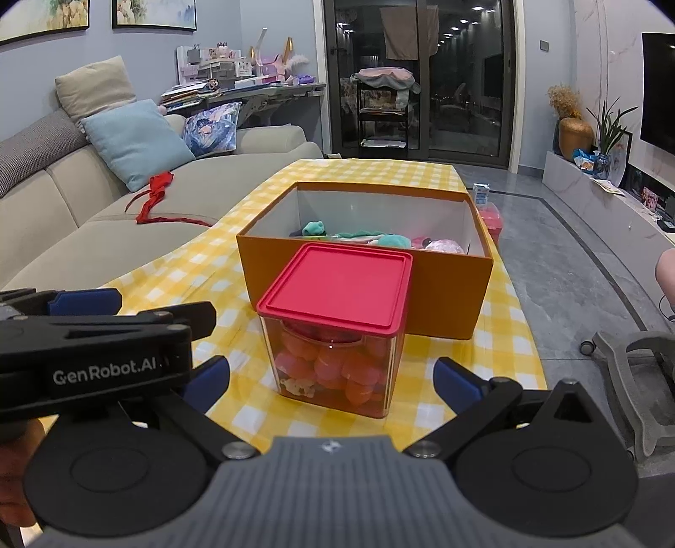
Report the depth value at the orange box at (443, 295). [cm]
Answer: approx. 32.0 cm
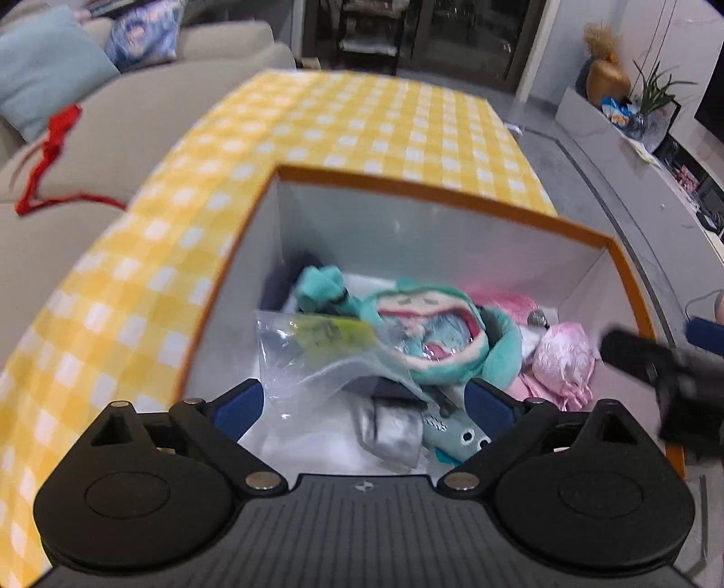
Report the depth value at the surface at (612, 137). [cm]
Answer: approx. 133.4 cm
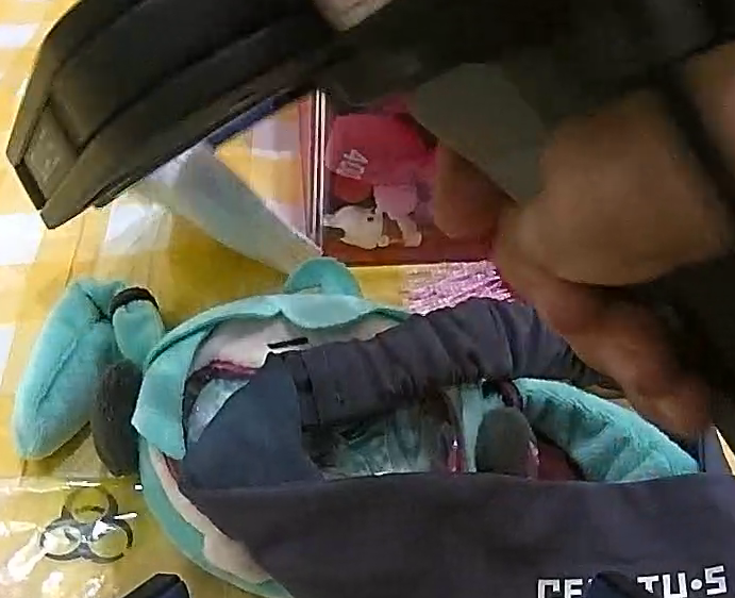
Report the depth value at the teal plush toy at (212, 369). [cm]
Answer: approx. 20.2 cm
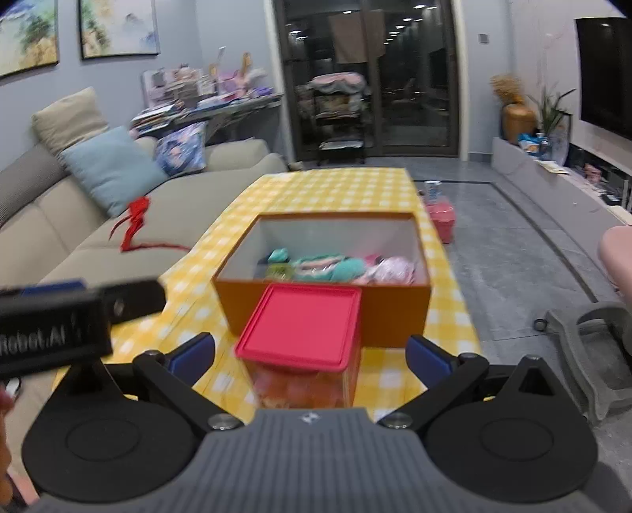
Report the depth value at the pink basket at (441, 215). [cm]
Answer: approx. 122.2 cm
